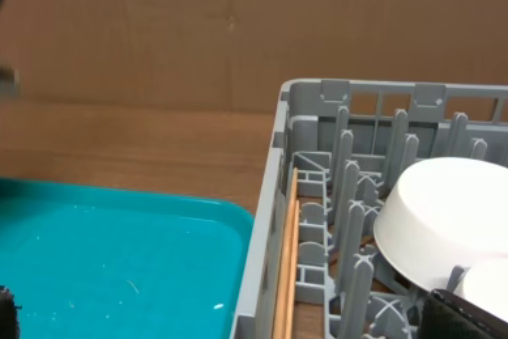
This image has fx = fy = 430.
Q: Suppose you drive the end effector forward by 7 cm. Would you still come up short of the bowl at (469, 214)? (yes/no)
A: Yes.
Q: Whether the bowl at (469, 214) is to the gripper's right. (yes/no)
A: Yes.
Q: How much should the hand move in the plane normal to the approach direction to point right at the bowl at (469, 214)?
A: Right: 15.3 cm / down: 6.8 cm.
